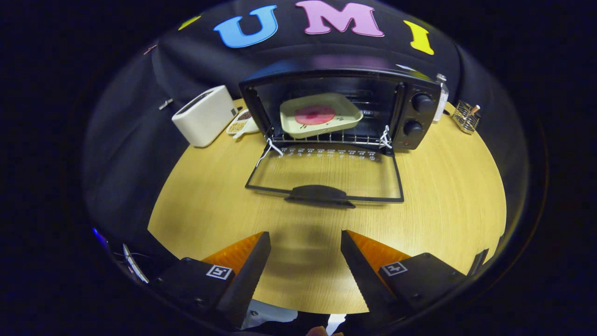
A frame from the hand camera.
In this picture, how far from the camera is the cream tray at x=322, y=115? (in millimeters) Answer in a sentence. The cream tray at x=322, y=115 lies at roughly 273 mm from the camera.
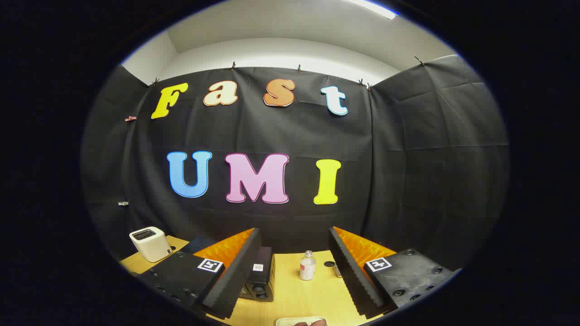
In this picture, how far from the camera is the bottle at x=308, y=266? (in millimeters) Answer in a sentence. The bottle at x=308, y=266 lies at roughly 424 mm from the camera.
